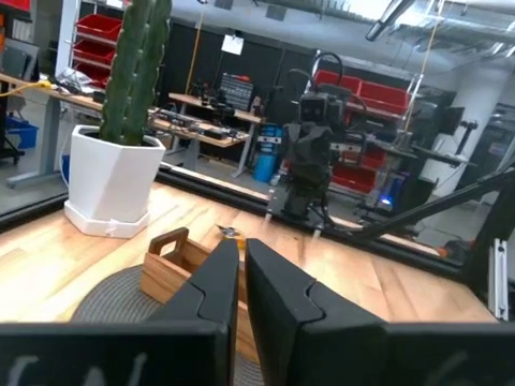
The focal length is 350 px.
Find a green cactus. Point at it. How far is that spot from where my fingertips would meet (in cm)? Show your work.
Where the fingertips would meet: pixel (243, 256), depth ≈ 11.0 cm
Green cactus: pixel (140, 48), depth ≈ 44.9 cm
Forward = object depth - fingertip depth = 44.9 - 11.0 = 33.9 cm
Right of the fingertips ≈ -10.2 cm
Down from the fingertips ≈ -21.0 cm
Total distance = √(forward² + right² + down²) = √(33.9² + (-10.2)² + (-21.0)²) = 41.2 cm
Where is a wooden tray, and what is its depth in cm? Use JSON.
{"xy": [168, 269], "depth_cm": 37.8}
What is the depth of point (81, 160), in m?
0.48
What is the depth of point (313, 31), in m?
4.53
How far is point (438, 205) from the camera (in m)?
0.66
